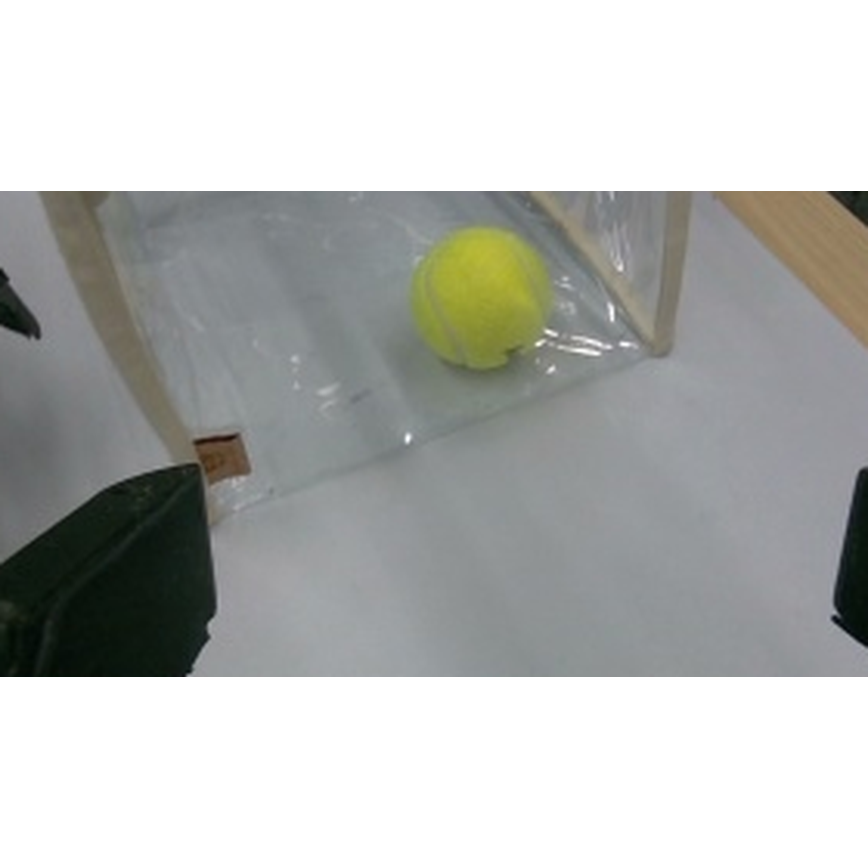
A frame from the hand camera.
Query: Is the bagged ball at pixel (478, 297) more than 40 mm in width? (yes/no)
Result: yes
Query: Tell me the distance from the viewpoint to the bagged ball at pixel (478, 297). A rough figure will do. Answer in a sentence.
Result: The camera is 297 mm from the bagged ball at pixel (478, 297).
